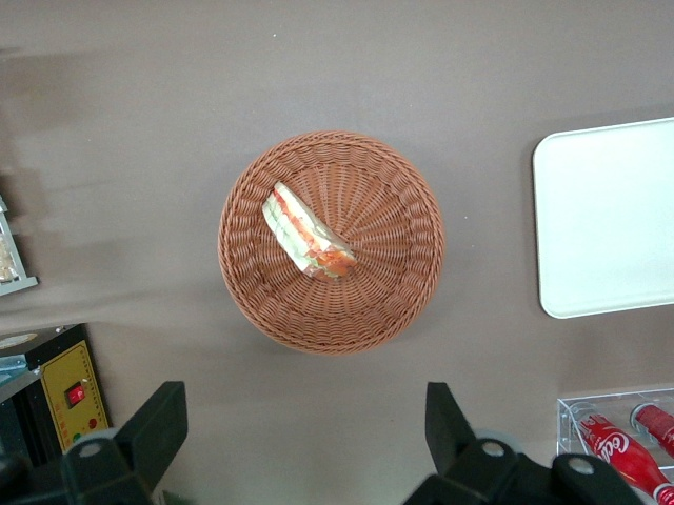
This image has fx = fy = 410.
Operator: Gripper should avoid the sandwich. Up or down in the image?
Robot: down
Operator: If the gripper wants to line up with the round wicker basket at pixel (253, 284), which way should it move laterally?
Robot: left
Operator: Going from the sandwich at pixel (309, 234) to the round wicker basket at pixel (253, 284), what are the camera-frame left/right, up/down and forward/back distances? I need it in centimetres. Use signs: + is right and up and forward.
Robot: (-8.3, -6.5, 7.7)
